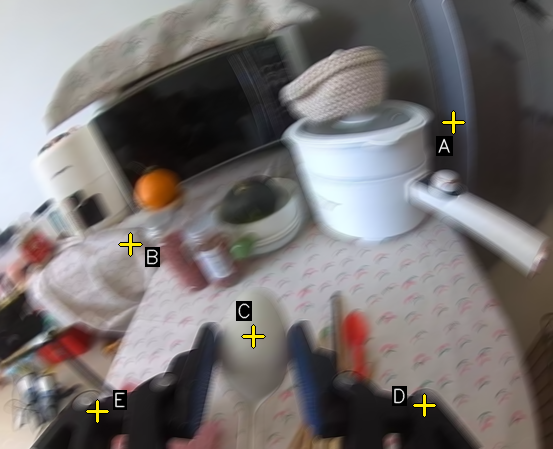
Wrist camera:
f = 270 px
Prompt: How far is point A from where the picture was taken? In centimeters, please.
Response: 37.9

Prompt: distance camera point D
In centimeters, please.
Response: 5.7

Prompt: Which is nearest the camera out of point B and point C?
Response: point C

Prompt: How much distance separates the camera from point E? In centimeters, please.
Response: 4.8

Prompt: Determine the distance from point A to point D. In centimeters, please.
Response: 49.1

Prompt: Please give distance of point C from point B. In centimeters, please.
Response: 58.4

